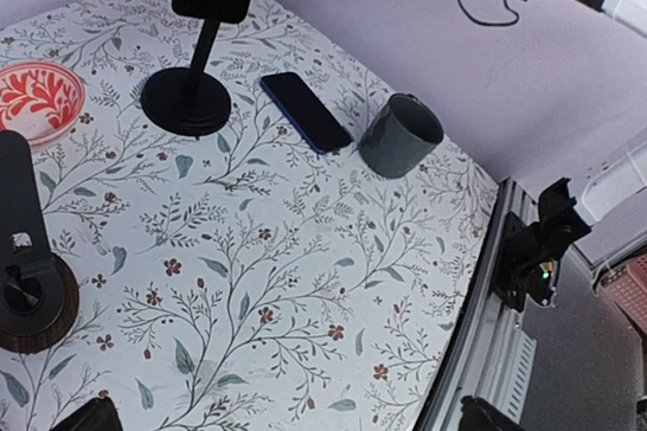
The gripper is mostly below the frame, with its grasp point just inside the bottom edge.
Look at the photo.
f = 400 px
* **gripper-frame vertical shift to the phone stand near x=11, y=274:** Down by 6 centimeters
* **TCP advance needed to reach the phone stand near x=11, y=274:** 15 centimeters
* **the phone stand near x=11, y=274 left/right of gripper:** Left
